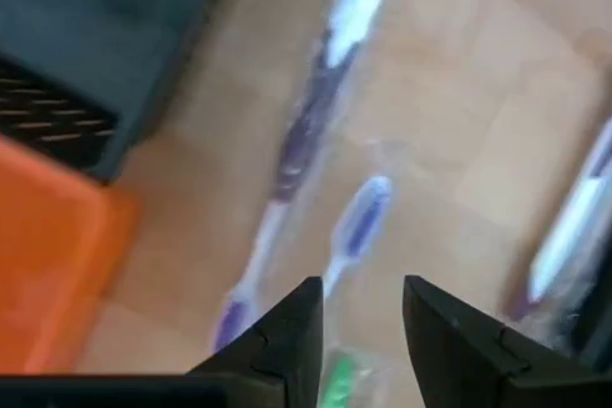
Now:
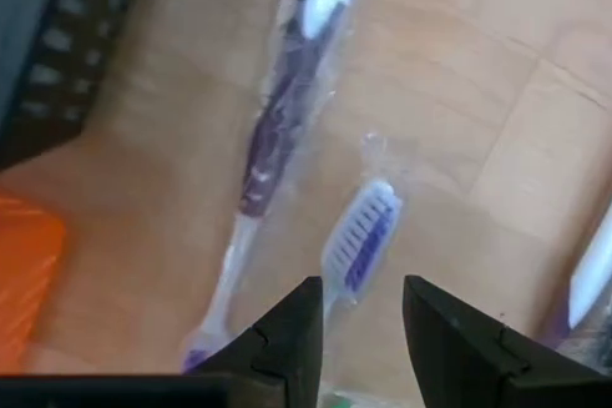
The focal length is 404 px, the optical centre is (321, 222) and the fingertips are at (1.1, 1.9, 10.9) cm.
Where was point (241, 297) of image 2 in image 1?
[270, 264]
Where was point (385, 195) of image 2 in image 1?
[383, 187]
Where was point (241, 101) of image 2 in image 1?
[278, 113]
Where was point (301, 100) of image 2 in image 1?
[325, 113]
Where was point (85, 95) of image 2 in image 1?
[161, 105]
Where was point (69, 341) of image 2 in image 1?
[133, 297]
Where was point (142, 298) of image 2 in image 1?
[192, 265]
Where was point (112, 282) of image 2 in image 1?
[169, 250]
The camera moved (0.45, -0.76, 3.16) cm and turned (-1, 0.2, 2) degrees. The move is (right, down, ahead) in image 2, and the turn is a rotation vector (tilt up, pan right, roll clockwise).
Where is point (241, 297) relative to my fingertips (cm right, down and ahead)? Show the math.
Match in image 1: (270, 264)
Lens distortion: small
With the camera's turn undone = (270, 264) rotated by (1, -0.2, -2) degrees = (270, 259)
Parallax in y = 259 - 297 = -38 px
Pixels from centre = 259 - 222 = 37 px
Depth = (focal length × move down - pixels from centre × move ahead) / parallax = (404 × (-0.76) - 37 × 3.16) / (-38) = (-307.04 - 116.92) / (-38) = -423.96 / (-38) = 11.2 cm
Right of the camera = (x - centre x) × depth / focal length = (241 - 321) × 11.2 / 404 = -2.2 cm
Down from the camera = (y - centre y) × depth / focal length = (297 - 222) × 11.2 / 404 = 2.1 cm
From the fingertips = (right, down, depth) - fingertips = (-2.2, 2.1, 11.2) - (1.1, 1.9, 10.9) = (-3.3, 0.2, 0.3) cm
Between the fingers? maybe
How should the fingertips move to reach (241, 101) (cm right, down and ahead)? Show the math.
Match in image 1: (278, 113)
Lens distortion: small
With the camera's turn undone = (278, 113) rotated by (1, -0.2, -2) degrees = (272, 107)
Parallax in x = 272 - 241 = 31 px
Pixels from centre = 272 - 321 = -49 px
Depth = (focal length × move right - pixels from centre × move ahead) / parallax = (404 × 0.45 - (-49) × 3.16) / 31 = (181.8 - (-154.84)) / 31 = 336.64 / 31 = 10.9 cm
Right of the camera = (x - centre x) × depth / focal length = (241 - 321) × 10.9 / 404 = -2.2 cm
Down from the camera = (y - centre y) × depth / focal length = (101 - 222) × 10.9 / 404 = -3.3 cm
From the fingertips = (right, down, depth) - fingertips = (-2.2, -3.3, 10.9) - (1.1, 1.9, 10.9) = (-3.3, -5.2, 0.0) cm
Between the fingers? no
